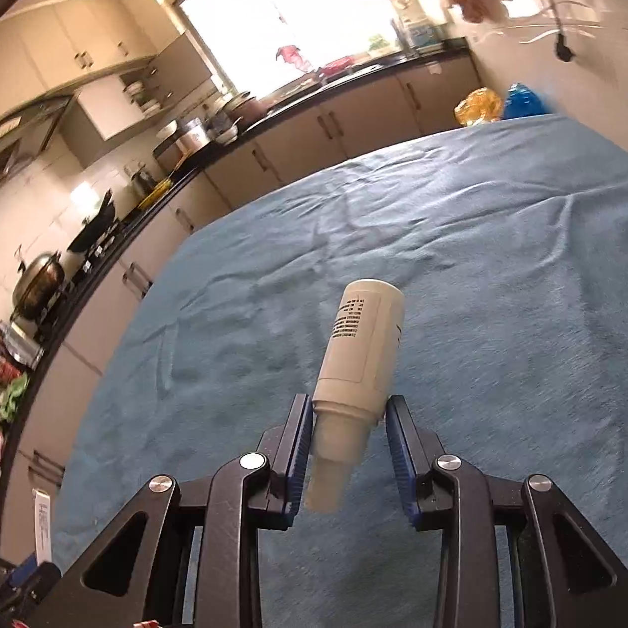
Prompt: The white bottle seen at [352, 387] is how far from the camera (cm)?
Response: 11

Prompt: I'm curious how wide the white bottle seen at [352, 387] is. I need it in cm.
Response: 3

